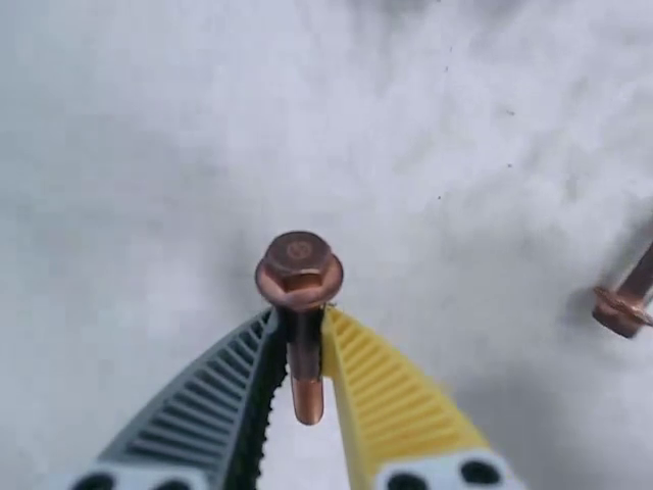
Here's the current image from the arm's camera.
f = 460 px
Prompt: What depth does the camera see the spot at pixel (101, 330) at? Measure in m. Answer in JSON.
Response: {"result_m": 0.168}

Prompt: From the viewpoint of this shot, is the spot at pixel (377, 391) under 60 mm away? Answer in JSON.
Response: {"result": false}

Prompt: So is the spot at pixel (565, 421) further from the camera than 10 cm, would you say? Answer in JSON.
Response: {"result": true}

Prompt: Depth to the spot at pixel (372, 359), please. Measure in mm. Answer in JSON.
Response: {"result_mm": 102}

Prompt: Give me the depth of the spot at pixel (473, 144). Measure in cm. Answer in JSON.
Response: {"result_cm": 14.6}

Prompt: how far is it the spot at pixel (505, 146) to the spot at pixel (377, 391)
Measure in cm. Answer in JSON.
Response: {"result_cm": 9.3}

